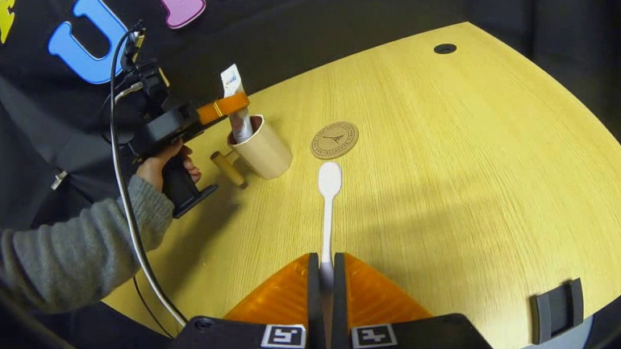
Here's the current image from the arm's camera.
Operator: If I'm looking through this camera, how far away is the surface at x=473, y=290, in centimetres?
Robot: 19.9 cm
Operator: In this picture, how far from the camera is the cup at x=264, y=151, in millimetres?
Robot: 421 mm
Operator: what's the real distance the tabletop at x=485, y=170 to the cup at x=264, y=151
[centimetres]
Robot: 33.2 cm
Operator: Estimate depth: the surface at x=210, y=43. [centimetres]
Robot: 55.1 cm
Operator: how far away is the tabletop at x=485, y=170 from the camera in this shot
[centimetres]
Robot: 27.4 cm
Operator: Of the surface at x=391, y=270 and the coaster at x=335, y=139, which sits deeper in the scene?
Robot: the coaster at x=335, y=139
